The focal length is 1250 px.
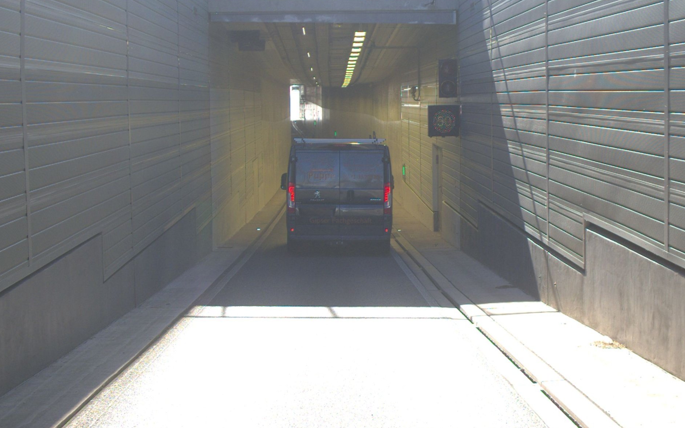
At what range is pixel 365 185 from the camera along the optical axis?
23038 millimetres

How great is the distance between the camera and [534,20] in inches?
636

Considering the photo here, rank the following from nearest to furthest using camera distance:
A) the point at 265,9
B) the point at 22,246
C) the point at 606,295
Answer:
the point at 22,246 < the point at 606,295 < the point at 265,9

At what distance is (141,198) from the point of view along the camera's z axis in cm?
1451

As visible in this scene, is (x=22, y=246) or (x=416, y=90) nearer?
(x=22, y=246)

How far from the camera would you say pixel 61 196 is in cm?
1036

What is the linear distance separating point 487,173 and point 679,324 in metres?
12.3

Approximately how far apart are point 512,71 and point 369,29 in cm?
1071

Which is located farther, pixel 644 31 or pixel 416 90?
pixel 416 90

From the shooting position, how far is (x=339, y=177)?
909 inches

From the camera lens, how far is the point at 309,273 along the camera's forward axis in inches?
774

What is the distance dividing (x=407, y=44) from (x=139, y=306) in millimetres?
21001

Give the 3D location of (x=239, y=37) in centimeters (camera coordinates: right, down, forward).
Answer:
(-238, -406, 2885)

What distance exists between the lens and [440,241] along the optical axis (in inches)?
1065

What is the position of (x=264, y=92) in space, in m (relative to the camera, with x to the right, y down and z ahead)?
(-2.39, -3.68, 37.99)

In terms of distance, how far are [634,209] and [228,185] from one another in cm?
1583

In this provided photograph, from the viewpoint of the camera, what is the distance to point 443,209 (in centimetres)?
3132

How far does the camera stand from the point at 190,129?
19313mm

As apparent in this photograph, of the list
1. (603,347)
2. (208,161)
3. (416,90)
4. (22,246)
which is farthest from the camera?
(416,90)

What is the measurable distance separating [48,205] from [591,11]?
19.2 ft

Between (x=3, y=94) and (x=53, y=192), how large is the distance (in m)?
1.60

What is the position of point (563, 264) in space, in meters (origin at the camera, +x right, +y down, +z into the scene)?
(2.52, 0.57, 14.31)

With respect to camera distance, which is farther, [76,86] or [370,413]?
[76,86]
